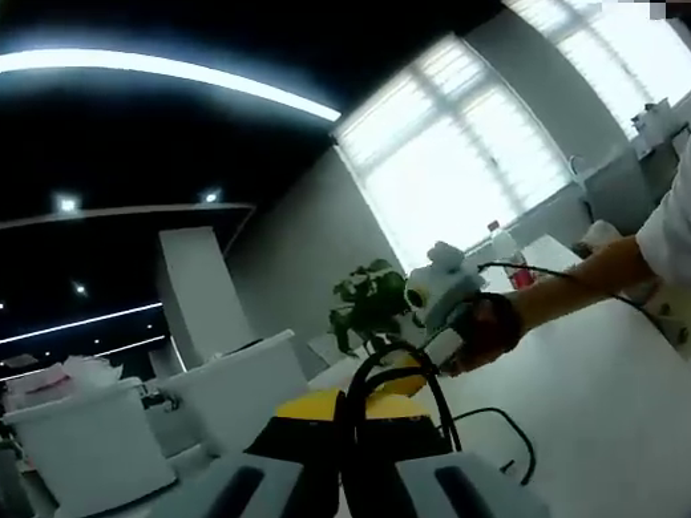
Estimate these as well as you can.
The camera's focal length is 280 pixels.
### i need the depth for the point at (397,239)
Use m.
In camera coordinates, the point at (397,239) has a depth of 2.70 m.

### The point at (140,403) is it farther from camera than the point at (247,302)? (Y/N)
N

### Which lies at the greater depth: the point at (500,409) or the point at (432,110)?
Comparing the point at (500,409) with the point at (432,110), the object at greater depth is the point at (432,110).

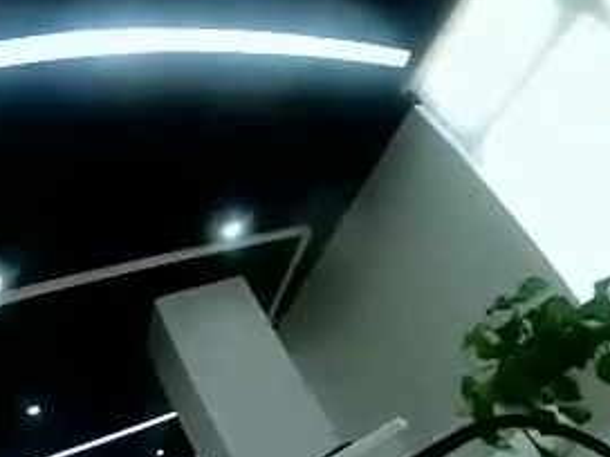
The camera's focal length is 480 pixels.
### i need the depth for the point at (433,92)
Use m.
In camera coordinates, the point at (433,92) has a depth of 2.95 m.

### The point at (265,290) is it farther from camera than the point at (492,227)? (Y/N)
Y

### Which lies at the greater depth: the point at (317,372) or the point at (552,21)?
Comparing the point at (317,372) with the point at (552,21), the object at greater depth is the point at (317,372).

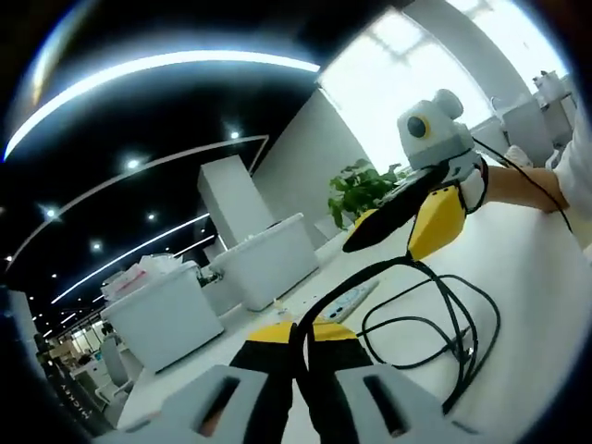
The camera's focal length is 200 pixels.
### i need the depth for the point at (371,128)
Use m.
In camera coordinates, the point at (371,128) has a depth of 2.24 m.

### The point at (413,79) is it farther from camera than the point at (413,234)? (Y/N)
Y

